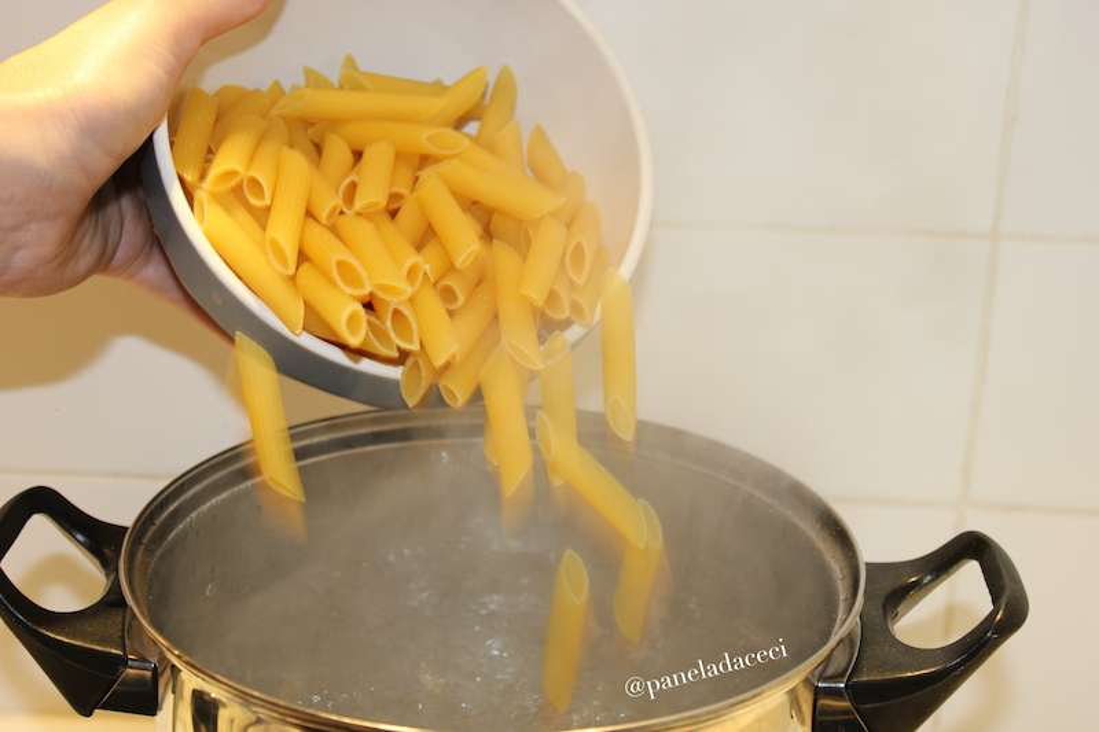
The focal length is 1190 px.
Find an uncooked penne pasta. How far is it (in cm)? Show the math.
Pixel: (618, 355)
Edge pixels: (614, 269), (622, 438)
Apparent size = √((622 − 614)² + (438 − 269)²) = 169 px
True size ≈ 4.9 cm
Distance = focal length × true size / apparent size = 1190 × 4.9 / 169 = 34.5 cm
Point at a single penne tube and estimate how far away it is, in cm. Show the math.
Pixel: (357, 105)
Edge pixels: (275, 105), (441, 106)
Apparent size = √((441 − 275)² + (106 − 105)²) = 166 px
True size ≈ 5.0 cm
Distance = focal length × true size / apparent size = 1190 × 5.0 / 166 = 35.8 cm
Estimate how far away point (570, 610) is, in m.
0.33
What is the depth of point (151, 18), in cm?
31.6
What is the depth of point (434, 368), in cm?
34.4
